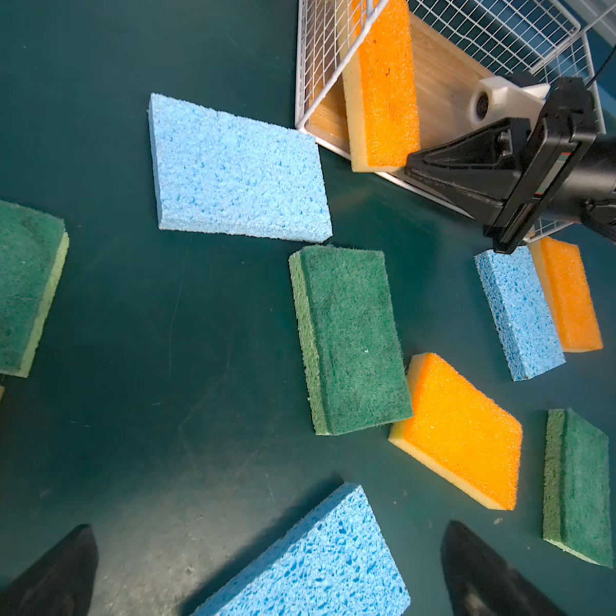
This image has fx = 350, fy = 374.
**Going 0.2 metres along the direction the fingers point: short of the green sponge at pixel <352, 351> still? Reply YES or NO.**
NO

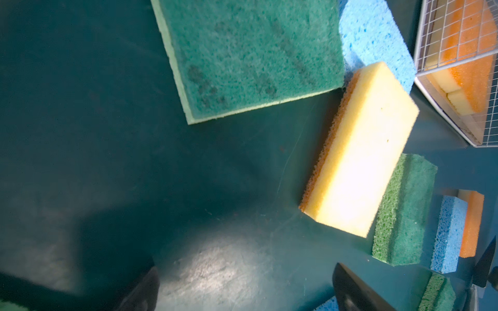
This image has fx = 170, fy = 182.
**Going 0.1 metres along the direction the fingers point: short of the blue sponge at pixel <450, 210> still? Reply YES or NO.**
YES

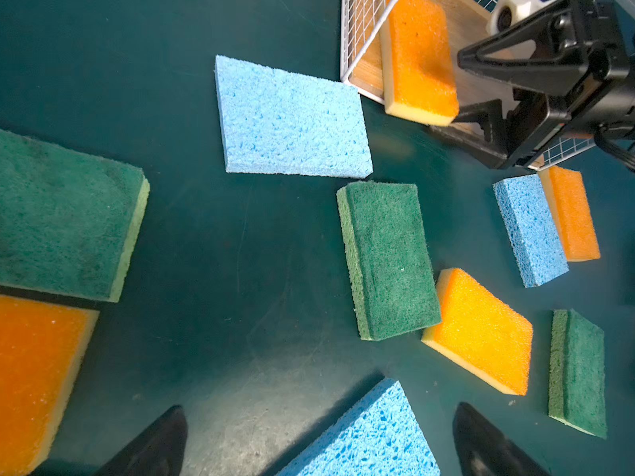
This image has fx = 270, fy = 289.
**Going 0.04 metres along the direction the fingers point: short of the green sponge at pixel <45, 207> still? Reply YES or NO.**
YES

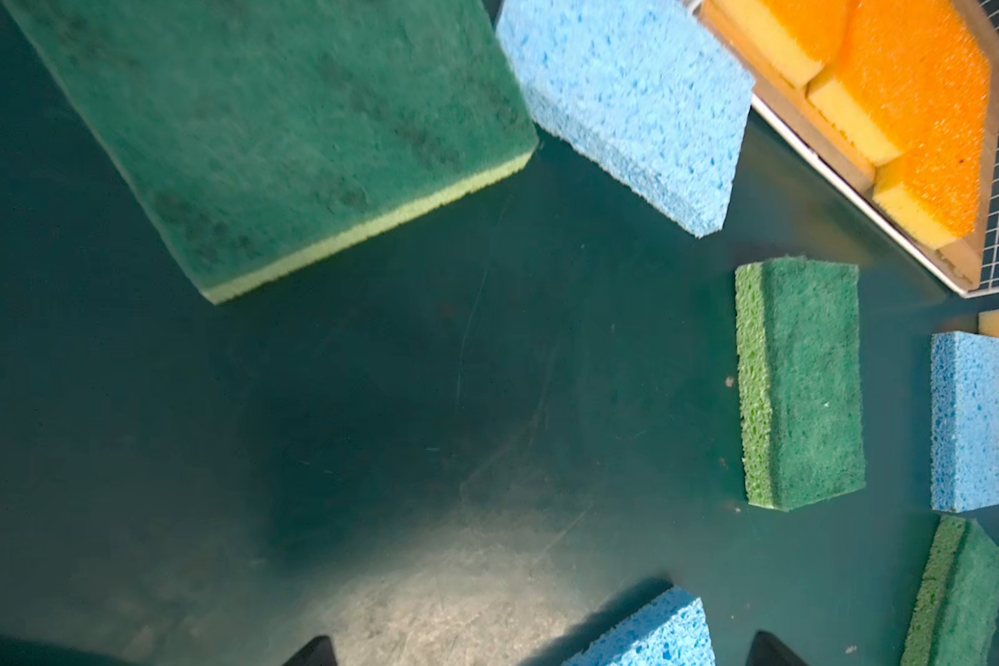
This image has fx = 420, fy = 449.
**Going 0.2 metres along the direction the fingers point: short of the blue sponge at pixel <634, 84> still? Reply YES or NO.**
NO

